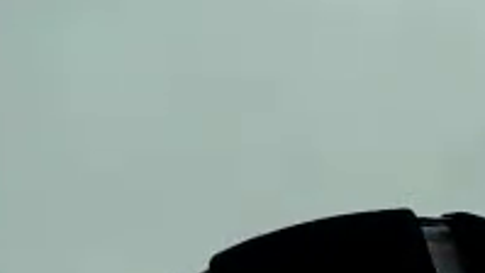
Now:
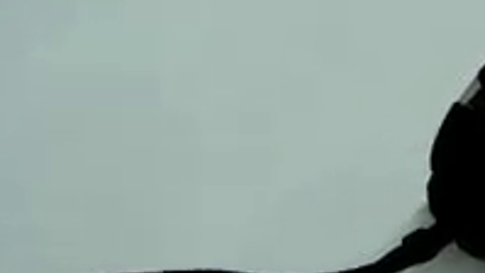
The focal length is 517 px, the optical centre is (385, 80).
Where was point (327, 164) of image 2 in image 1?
[144, 261]
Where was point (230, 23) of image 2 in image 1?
[174, 54]
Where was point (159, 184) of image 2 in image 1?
out of view
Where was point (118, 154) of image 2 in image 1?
out of view
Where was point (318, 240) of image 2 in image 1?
out of view
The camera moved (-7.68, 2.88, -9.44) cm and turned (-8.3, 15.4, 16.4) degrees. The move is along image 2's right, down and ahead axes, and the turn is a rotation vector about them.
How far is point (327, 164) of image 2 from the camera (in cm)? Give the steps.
In image 1: (144, 261)
Lens distortion: too large to triangulate
Depth ≈ 23.3 cm
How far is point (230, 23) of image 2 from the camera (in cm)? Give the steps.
In image 1: (174, 54)
Lens distortion: too large to triangulate
Depth ≈ 30.0 cm
